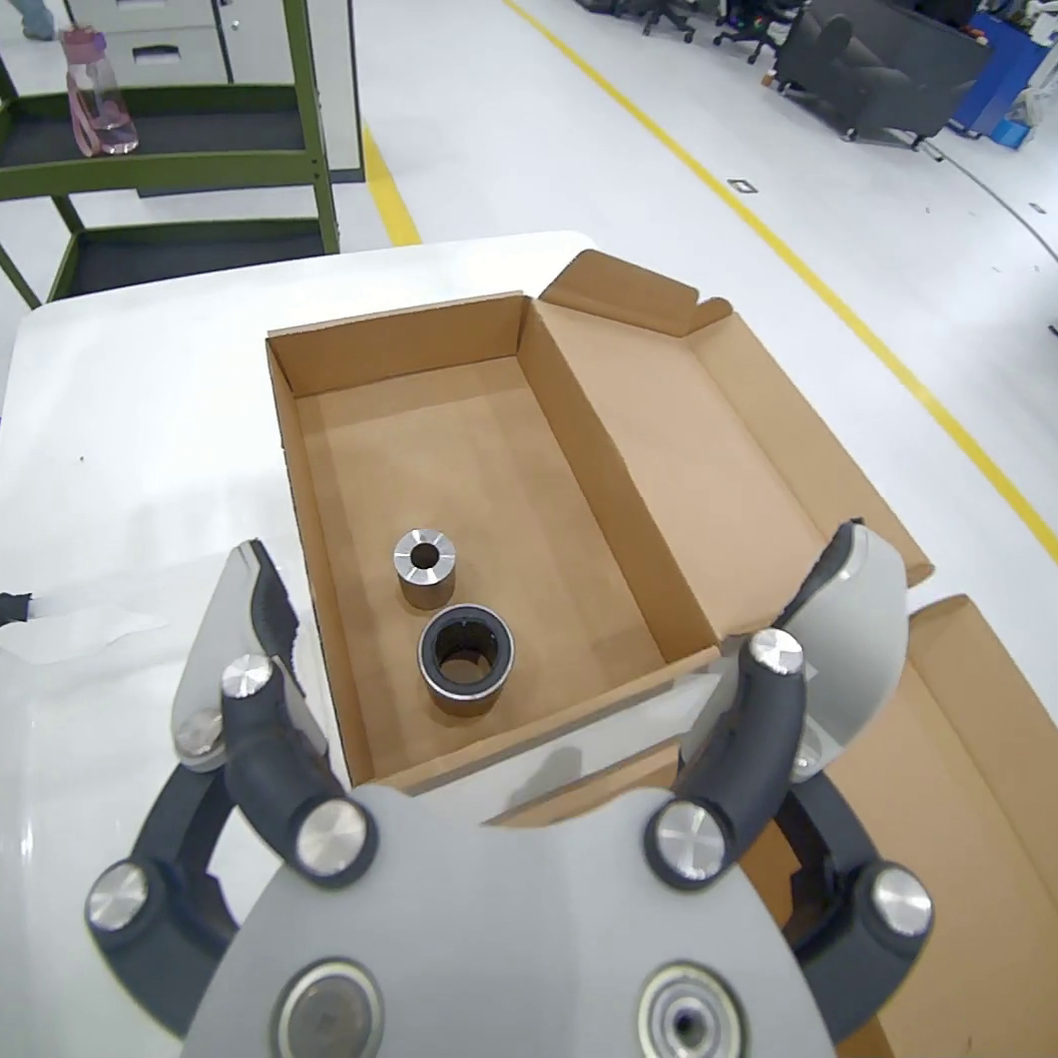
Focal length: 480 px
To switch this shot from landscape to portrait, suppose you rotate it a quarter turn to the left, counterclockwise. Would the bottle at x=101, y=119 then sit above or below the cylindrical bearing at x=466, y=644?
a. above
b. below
b. below
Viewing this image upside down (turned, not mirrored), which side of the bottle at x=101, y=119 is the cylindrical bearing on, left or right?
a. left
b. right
a. left
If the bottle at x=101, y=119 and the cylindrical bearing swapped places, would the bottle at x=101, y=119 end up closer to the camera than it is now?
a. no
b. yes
b. yes
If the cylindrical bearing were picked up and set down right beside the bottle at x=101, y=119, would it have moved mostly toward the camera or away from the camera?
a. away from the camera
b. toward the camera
a. away from the camera
